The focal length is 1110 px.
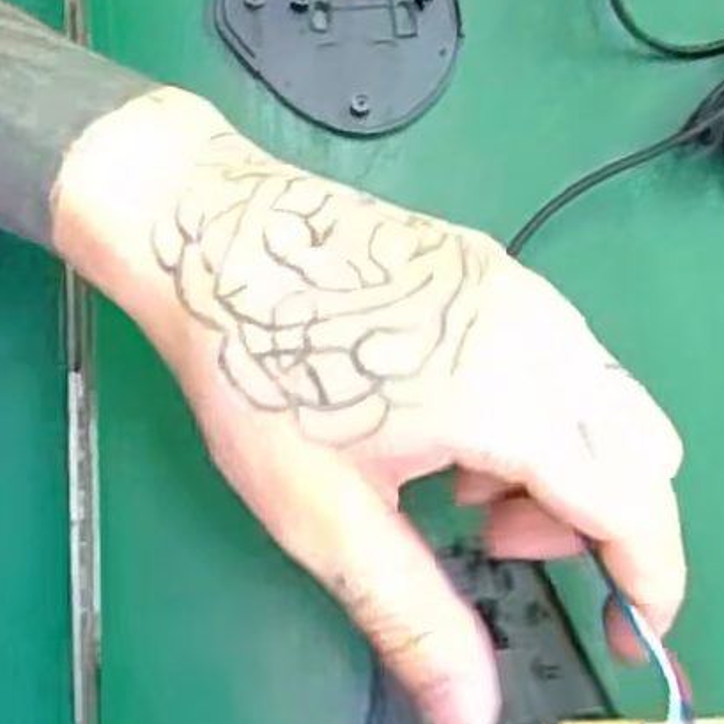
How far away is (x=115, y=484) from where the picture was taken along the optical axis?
33.2 cm

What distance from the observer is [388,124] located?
1.092 feet

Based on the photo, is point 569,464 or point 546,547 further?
point 546,547

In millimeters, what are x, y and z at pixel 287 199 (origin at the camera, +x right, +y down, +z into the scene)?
(-16, -35, 239)

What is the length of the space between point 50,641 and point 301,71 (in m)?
0.177

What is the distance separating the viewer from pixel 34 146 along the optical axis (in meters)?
0.234

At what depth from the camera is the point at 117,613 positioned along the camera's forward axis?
13.31 inches

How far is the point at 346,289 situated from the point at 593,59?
0.164 meters

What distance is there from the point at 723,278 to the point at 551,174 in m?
0.063

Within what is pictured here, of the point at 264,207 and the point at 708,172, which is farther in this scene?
the point at 708,172

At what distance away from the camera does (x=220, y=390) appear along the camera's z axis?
9.02 inches

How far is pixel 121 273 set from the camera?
23.1 cm

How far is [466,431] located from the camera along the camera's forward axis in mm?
224

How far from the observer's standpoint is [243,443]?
0.232 m

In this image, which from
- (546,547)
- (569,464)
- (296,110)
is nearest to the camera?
(569,464)

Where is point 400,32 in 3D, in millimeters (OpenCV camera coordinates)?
(12, -103, 341)

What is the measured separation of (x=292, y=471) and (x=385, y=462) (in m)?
0.019

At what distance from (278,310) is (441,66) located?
14.6 cm

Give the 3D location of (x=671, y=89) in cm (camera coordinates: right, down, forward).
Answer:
(9.7, -8.6, 34.8)

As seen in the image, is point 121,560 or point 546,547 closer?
point 546,547

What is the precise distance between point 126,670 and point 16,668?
6.1 centimetres

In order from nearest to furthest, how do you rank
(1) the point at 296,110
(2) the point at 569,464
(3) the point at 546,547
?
(2) the point at 569,464
(3) the point at 546,547
(1) the point at 296,110

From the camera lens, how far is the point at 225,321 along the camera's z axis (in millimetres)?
225
